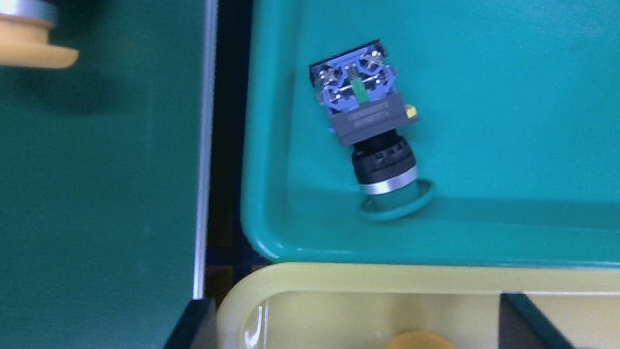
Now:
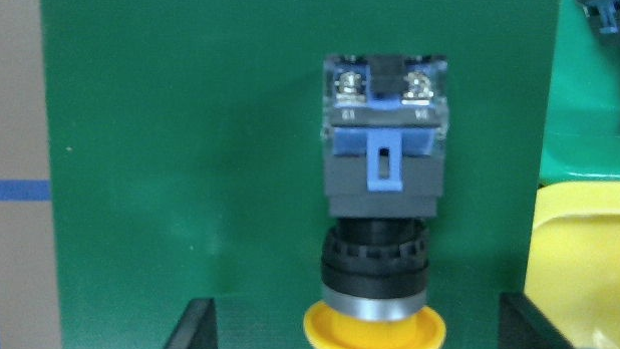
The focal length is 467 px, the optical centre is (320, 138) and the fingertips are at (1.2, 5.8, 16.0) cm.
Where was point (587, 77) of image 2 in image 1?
[333, 164]
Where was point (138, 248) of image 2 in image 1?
out of view
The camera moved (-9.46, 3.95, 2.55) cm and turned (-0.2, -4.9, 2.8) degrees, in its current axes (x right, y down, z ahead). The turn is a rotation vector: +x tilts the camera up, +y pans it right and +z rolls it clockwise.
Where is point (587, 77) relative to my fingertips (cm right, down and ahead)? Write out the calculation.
In image 1: (333, 164)
Lens distortion: small
Corrected for the turn = (333, 164) rotated by (0.2, 4.9, -2.8) degrees = (374, 161)
Disparity in x = 374 - 587 = -213 px
Pixels from centre = 374 - 320 = 54 px
Depth = (focal length * move right - pixels from centre * move ahead) / disparity = (467 * (-9.46) - 54 * 2.55) / (-213) = (-4417.82 - 137.7) / (-213) = -4555.52 / (-213) = 21.4 cm
Right of the camera = (x - centre x) * depth / focal length = (587 - 320) * 21.4 / 467 = 12.2 cm
Down from the camera = (y - centre y) * depth / focal length = (77 - 138) * 21.4 / 467 = -2.8 cm
Offset = (right, down, depth) - fingertips = (12.2, -2.8, 21.4) - (1.2, 5.8, 16.0) = (11.0, -8.6, 5.4) cm
Is that point where the fingertips would close? no
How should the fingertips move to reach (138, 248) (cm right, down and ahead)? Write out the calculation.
In image 1: out of view, so can't triangulate
Estimated depth ~ 14.5 cm
Right of the camera = (x - centre x) * depth / focal length = (138 - 320) * 14.5 / 467 = -5.7 cm
Down from the camera = (y - centre y) * depth / focal length = (248 - 138) * 14.5 / 467 = 3.4 cm
Offset = (right, down, depth) - fingertips = (-5.7, 3.4, 14.5) - (1.2, 5.8, 16.0) = (-6.9, -2.4, -1.5) cm
Is that point where the fingertips would close? no
